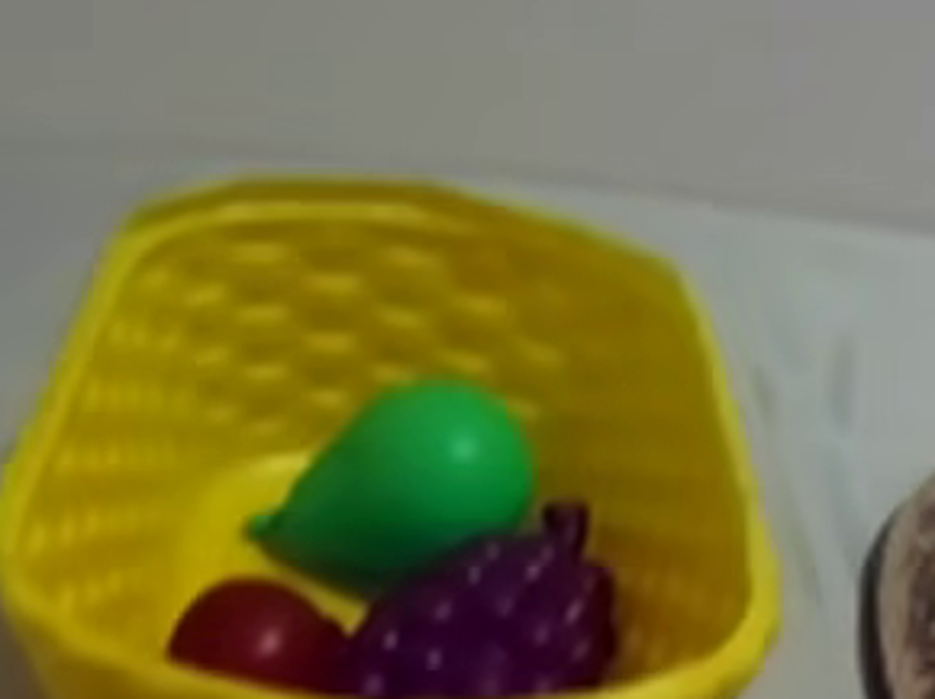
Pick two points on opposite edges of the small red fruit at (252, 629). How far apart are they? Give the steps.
Physical size ~ 4.7 cm
Edges: (181, 615), (345, 648)
Size in pixels = sqrt((345 - 181)**2 + (648 - 615)**2) = 167 px
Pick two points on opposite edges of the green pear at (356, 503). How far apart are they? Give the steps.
Physical size ~ 9.6 cm
Edges: (265, 547), (525, 424)
Size in pixels = sqrt((525 - 265)**2 + (547 - 424)**2) = 288 px
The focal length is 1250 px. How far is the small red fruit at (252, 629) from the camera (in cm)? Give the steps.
Depth = focal length * physical size / size in pixels = 1250 * 4.7 / 167 = 35.2 cm
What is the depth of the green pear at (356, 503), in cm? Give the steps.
Depth = focal length * physical size / size in pixels = 1250 * 9.6 / 288 = 41.7 cm
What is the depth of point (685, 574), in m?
0.33
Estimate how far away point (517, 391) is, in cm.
43.3
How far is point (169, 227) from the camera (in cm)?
40.3
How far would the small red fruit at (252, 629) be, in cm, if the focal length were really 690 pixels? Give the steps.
Depth = focal length * physical size / size in pixels = 690 * 4.7 / 167 = 19.4 cm
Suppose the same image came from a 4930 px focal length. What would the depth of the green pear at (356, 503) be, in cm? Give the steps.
Depth = focal length * physical size / size in pixels = 4930 * 9.6 / 288 = 164.3 cm
